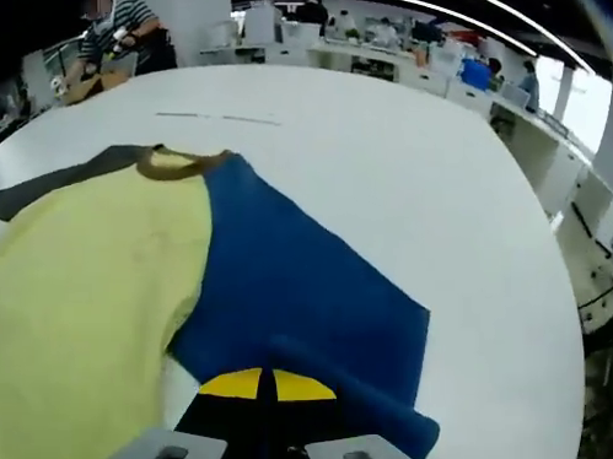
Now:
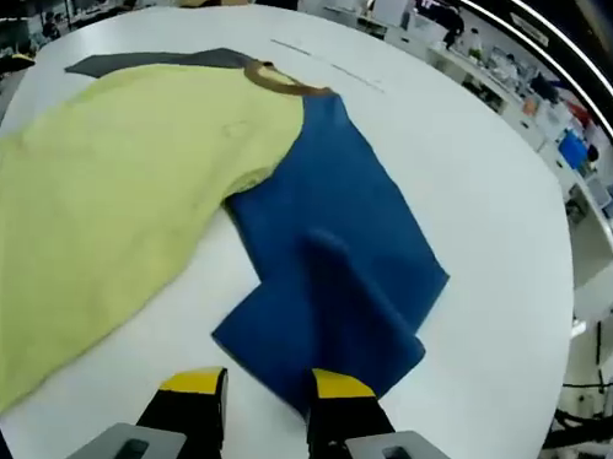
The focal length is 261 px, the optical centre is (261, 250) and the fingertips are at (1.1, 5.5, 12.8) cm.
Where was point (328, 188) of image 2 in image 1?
[269, 278]
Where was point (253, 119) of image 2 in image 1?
[161, 227]
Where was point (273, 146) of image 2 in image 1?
[191, 258]
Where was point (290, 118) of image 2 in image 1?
[197, 208]
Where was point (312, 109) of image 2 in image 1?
[216, 186]
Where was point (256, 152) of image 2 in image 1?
[177, 273]
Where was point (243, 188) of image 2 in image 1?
[180, 325]
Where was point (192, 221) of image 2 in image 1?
[143, 394]
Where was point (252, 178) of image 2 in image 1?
[184, 312]
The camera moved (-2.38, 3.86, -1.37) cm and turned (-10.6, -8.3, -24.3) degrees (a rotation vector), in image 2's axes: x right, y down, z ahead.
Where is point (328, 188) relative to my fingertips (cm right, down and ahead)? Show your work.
In image 1: (269, 278)
Lens distortion: small
Without the rotation = (269, 278) rotated by (10.6, 8.3, 24.3) degrees = (304, 240)
Disparity in y = 240 − 188 = 52 px
Pixels from centre = 240 − 250 = -10 px
Depth = (focal length × move down − pixels from centre × move ahead) ÷ disparity = (261 × 3.86 − (-10) × (-1.37)) ÷ 52 = (1007.46 − 13.7) ÷ 52 = 993.76 ÷ 52 = 19.1 cm
Right of the camera ≈ 5.1 cm
Down from the camera ≈ -4.8 cm
From the fingertips = (right, down, depth) − fingertips = (5.1, -4.8, 19.1) − (1.1, 5.5, 12.8) = (4.0, -10.3, 6.3) cm
Between the fingers? no
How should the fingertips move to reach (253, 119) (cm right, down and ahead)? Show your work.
In image 1: (161, 227)
Lens distortion: too large to triangulate
Depth ≈ 21.9 cm
Right of the camera ≈ -0.7 cm
Down from the camera ≈ -12.0 cm
From the fingertips = (right, down, depth) − fingertips = (-0.7, -12.0, 21.9) − (1.1, 5.5, 12.8) = (-1.8, -17.5, 9.1) cm
Between the fingers? no
